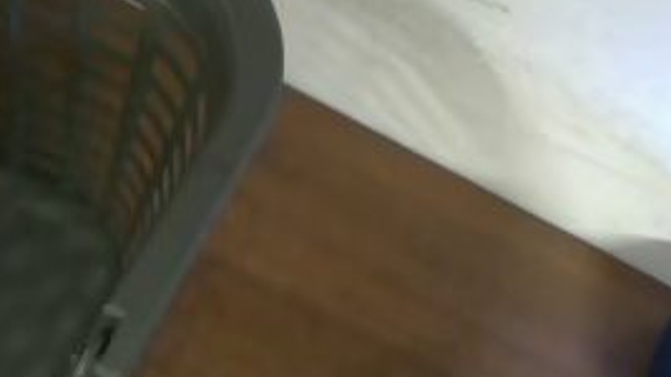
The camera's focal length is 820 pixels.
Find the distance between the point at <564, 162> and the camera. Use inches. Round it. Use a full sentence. Looking through the camera, the point at <564, 162> is about 23 inches away.
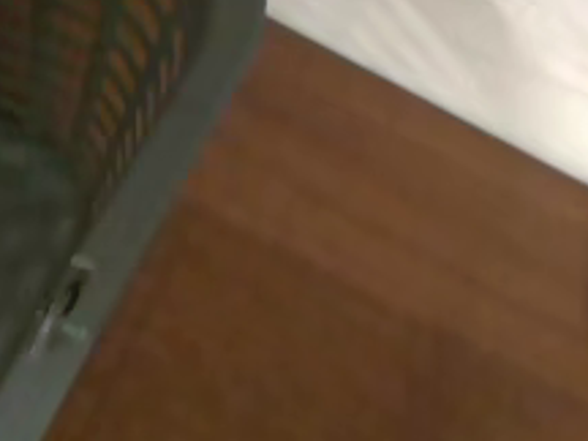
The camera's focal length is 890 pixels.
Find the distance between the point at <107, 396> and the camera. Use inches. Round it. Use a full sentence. Looking through the camera, the point at <107, 396> is about 21 inches away.
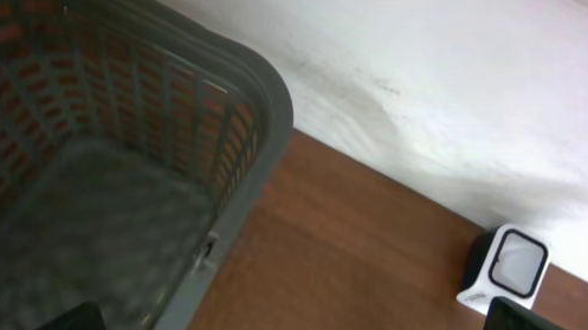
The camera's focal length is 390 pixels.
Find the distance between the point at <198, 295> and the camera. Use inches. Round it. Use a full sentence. Looking through the camera, the point at <198, 295> is about 10 inches away.
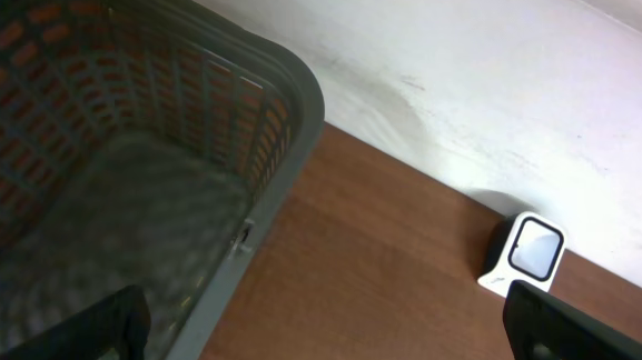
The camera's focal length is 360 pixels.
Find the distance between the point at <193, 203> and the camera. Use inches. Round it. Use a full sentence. Looking through the camera, the point at <193, 203> is about 20 inches away.
